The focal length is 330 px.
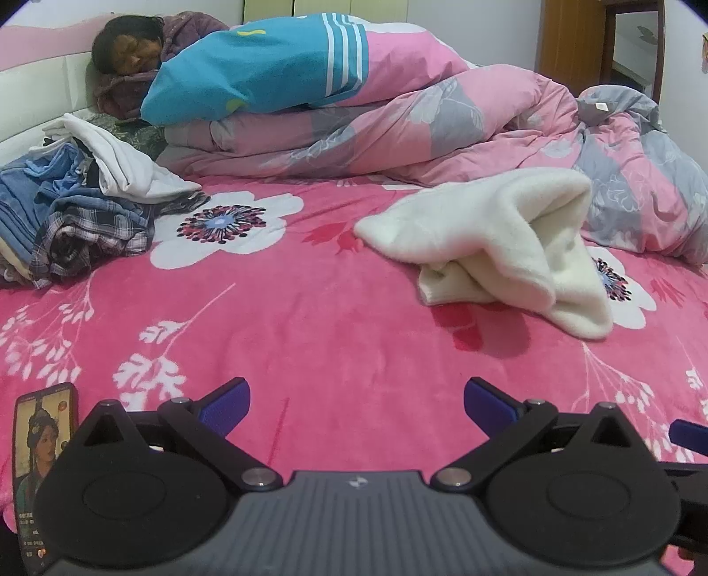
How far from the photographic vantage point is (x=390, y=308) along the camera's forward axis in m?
0.323

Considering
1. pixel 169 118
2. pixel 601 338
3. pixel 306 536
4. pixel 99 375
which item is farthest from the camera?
pixel 169 118

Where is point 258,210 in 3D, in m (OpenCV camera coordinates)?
(-0.150, -0.141, 0.484)

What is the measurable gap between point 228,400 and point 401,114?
0.589 metres

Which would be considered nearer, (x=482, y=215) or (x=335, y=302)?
(x=482, y=215)

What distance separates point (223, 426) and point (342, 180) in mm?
569

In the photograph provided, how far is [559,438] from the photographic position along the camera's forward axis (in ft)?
0.259

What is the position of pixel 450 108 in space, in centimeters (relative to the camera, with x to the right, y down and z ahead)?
(18.4, -38.1, 55.6)

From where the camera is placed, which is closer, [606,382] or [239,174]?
[606,382]

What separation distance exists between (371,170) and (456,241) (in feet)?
1.226

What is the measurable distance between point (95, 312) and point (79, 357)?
68 mm

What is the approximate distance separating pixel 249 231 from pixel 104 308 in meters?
0.221

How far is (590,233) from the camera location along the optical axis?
51.0 cm

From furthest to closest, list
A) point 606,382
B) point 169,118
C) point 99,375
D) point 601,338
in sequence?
point 169,118, point 601,338, point 606,382, point 99,375

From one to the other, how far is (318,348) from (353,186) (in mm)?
413

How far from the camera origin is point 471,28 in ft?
6.067

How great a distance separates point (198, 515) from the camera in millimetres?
45

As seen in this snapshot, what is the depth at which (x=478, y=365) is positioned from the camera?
26.7cm

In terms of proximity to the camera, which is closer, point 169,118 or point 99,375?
point 99,375

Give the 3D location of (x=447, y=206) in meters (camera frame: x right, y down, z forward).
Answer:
(0.101, -0.106, 0.350)

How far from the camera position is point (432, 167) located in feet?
2.013

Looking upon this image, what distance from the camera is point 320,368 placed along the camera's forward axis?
10.05 inches

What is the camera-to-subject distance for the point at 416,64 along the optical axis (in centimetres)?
52.3
